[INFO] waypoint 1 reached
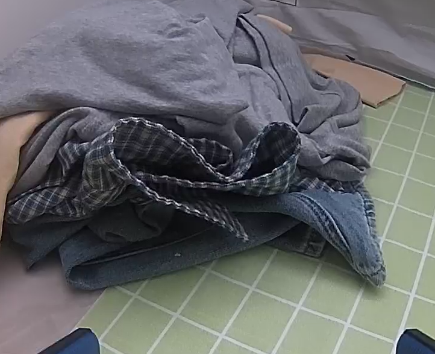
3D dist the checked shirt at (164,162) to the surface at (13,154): 12.4 centimeters
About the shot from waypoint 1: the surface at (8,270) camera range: 34.8 centimeters
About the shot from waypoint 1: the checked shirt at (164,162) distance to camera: 29.0 centimeters
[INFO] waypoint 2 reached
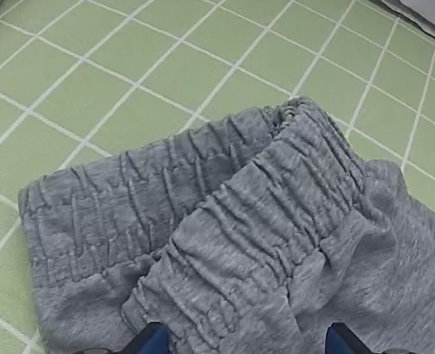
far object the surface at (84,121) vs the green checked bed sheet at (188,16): the green checked bed sheet at (188,16)
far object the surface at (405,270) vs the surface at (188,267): the surface at (405,270)
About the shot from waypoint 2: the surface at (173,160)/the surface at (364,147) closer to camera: the surface at (173,160)
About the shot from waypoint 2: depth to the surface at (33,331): 16.2 centimeters
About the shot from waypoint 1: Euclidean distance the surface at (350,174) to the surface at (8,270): 30.1 centimeters
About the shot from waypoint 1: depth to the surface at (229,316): 30.3 centimeters
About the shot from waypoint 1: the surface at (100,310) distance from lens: 31.3 centimeters
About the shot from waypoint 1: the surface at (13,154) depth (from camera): 31.7 centimeters
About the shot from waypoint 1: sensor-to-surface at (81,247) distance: 33.2 centimeters
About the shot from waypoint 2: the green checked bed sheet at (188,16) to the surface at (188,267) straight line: 18.3 centimeters
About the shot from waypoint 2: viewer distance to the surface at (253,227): 15.3 centimeters
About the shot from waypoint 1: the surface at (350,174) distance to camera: 37.0 centimeters
